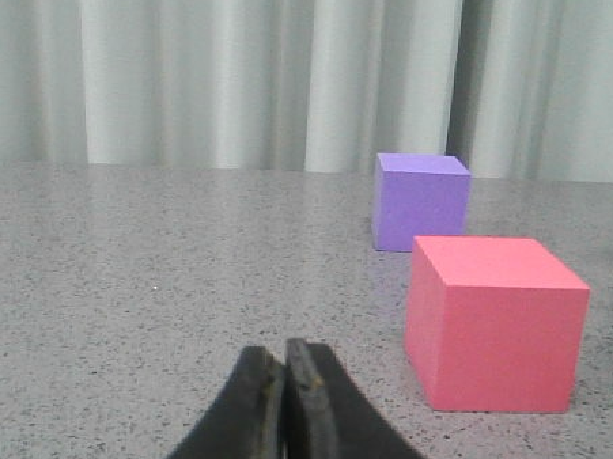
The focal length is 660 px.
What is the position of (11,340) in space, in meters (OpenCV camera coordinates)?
(-0.148, 0.056, 0.331)

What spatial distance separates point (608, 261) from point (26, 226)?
0.424 meters

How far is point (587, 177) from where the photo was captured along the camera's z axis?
0.733m

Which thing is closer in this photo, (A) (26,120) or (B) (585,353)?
(B) (585,353)

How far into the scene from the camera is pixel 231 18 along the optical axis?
65.2cm

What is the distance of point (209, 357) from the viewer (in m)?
0.323

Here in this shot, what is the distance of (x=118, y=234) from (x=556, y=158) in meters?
0.488

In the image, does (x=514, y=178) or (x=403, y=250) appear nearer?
(x=403, y=250)

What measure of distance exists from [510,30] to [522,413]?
18.74 inches

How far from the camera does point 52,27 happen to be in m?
0.679

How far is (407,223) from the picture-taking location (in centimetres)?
47.6

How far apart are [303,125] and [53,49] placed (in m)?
0.270

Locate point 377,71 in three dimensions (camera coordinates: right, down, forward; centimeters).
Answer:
(7.3, -16.5, 70.1)

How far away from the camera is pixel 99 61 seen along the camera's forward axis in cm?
66.2

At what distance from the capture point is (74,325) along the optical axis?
350 mm

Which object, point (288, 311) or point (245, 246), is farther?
point (245, 246)

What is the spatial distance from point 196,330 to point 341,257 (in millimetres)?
143

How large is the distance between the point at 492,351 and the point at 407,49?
46.2cm

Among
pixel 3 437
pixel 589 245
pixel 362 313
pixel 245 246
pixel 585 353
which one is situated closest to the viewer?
pixel 3 437

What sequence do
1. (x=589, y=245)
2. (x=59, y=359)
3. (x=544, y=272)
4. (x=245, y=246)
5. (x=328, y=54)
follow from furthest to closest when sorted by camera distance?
(x=328, y=54), (x=589, y=245), (x=245, y=246), (x=59, y=359), (x=544, y=272)

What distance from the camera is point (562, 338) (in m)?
0.282

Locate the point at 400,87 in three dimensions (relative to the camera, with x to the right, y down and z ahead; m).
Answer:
(0.097, -0.146, 0.695)

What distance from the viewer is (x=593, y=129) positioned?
71.7 cm
